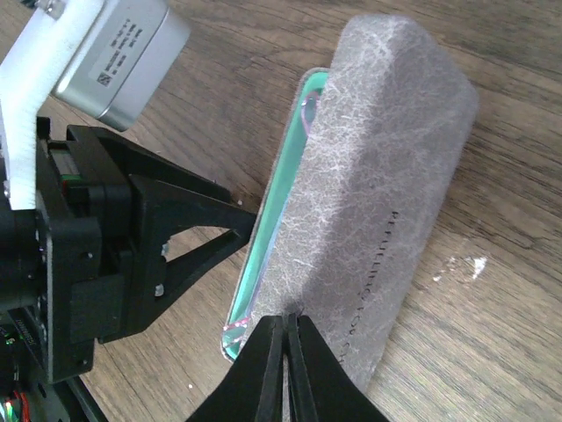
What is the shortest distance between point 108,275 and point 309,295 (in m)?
0.070

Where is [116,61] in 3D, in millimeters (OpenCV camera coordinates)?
(-49, -45, 102)

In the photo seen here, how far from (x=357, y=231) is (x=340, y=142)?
0.091ft

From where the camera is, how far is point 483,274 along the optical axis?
5.72 inches

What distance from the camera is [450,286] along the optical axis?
15.2cm

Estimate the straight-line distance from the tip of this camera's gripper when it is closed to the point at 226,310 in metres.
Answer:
0.126

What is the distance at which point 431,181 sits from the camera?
0.130 metres

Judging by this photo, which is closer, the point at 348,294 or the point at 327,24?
the point at 348,294

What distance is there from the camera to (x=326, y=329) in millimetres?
109

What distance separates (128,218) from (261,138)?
0.100 m

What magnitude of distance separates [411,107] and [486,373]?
0.120m

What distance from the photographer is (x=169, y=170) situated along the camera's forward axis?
0.575ft

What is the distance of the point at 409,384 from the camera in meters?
0.160

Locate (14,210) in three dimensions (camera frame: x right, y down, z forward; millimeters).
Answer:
(-84, 0, 108)

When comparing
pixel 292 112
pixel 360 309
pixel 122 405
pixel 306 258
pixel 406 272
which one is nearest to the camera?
pixel 306 258

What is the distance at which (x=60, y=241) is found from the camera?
0.305 feet

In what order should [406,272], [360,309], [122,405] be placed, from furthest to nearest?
[122,405], [406,272], [360,309]

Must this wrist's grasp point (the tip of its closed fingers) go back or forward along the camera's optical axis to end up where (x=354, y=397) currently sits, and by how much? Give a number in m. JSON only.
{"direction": "back", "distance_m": 0.041}

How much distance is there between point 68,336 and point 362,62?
0.122 meters

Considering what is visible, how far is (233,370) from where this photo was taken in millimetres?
63

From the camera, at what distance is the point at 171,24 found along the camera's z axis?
0.349 feet

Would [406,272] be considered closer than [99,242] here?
No

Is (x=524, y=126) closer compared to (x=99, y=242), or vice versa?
(x=99, y=242)

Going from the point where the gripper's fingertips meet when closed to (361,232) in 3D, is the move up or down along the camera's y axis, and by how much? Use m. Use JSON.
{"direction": "up", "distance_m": 0.028}

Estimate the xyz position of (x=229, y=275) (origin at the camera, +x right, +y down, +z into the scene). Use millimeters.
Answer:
(-31, 40, 211)

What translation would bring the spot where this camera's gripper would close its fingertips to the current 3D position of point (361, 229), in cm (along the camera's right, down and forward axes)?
(2.3, -2.9, 0.9)

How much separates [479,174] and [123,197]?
143 mm
